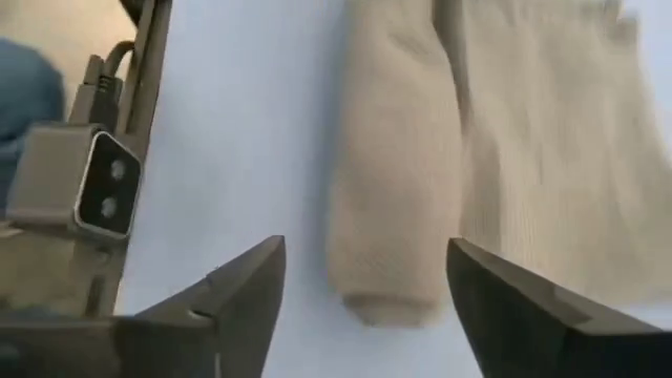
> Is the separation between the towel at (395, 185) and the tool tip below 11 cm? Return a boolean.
True
